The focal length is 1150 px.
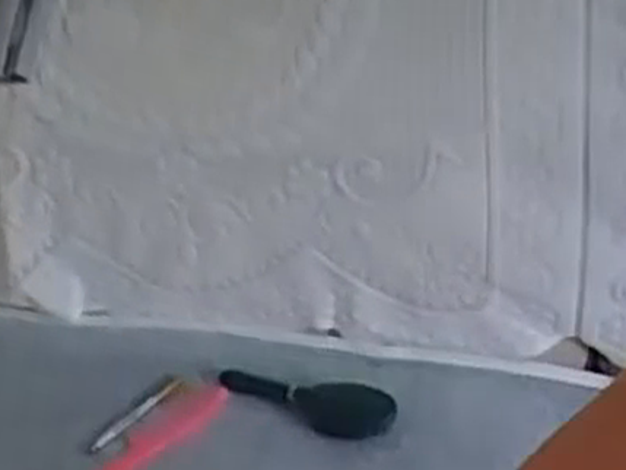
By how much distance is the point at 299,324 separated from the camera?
4.433ft

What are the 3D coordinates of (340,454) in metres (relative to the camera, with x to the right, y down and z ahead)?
(0.030, 0.239, 1.251)

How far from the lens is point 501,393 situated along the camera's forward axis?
1.299 m

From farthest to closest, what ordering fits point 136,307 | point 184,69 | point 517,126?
point 136,307 > point 184,69 > point 517,126

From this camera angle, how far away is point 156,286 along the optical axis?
1.389 metres

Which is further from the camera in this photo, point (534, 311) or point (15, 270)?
point (15, 270)

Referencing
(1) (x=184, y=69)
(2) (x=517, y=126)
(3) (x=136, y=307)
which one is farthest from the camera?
(3) (x=136, y=307)

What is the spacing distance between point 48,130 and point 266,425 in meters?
0.407

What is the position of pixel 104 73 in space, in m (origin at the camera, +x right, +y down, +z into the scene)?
(-0.227, -0.176, 1.279)

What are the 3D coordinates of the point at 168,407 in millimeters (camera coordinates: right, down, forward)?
(-168, 202, 1362)

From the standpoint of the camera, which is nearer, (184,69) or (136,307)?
(184,69)

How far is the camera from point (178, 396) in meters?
1.376

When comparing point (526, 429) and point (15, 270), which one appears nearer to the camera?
point (526, 429)

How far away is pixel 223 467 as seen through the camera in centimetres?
126.2

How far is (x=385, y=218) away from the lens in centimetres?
121.9

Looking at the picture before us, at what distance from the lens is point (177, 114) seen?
4.167 feet

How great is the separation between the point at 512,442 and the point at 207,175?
1.467 ft

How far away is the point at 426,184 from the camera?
119.2 centimetres

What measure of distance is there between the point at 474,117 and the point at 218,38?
311 mm

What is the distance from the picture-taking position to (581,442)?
371mm

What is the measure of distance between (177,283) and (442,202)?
1.153 ft

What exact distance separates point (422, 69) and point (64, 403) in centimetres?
62.5

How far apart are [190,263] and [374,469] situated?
0.311 metres
